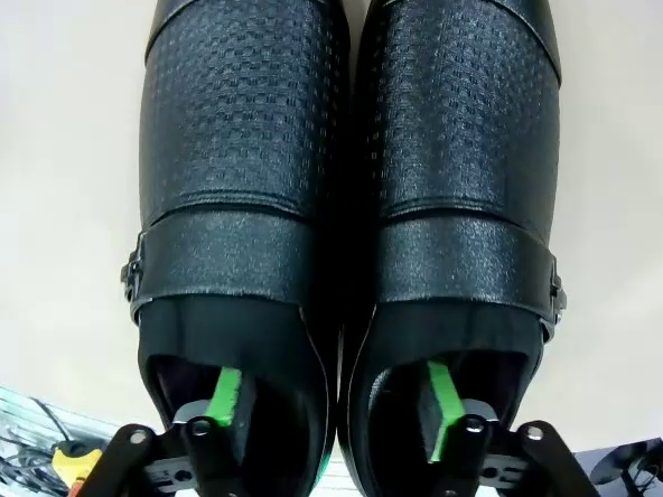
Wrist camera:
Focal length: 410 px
Operator: Which is the closer of the two, pixel (302,419) or pixel (37,43)?
Robot: pixel (302,419)
Operator: What distance is there between pixel (37,43) and pixel (402,92) (centimeters)? Digits only.
Robot: 19.1
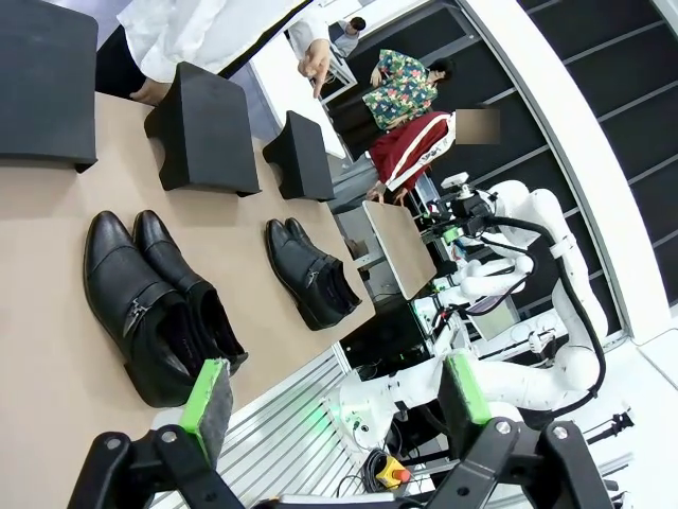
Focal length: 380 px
Operator: Which is the closer of the two, pixel (127,350) or pixel (270,494)?
Robot: pixel (127,350)
Operator: What distance is there between pixel (39,461) and pixel (299,75) (centimeters)? Digits only.
Robot: 178.3
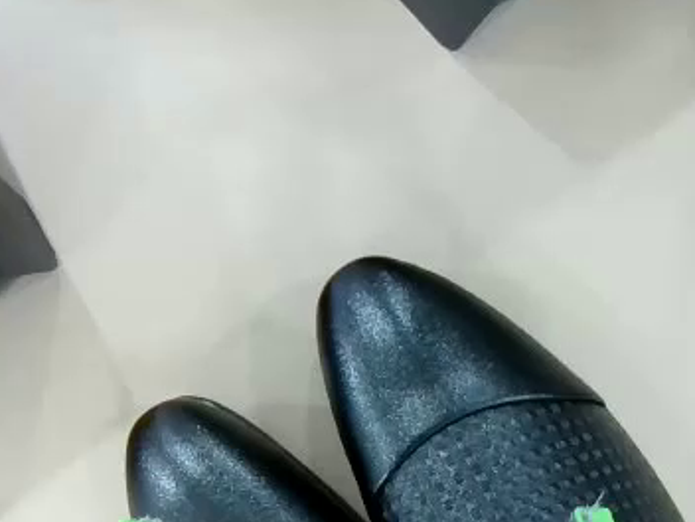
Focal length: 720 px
Operator: What distance is there between pixel (194,347) and pixel (684,80) (centimeters)? Digits only.
Robot: 21.9
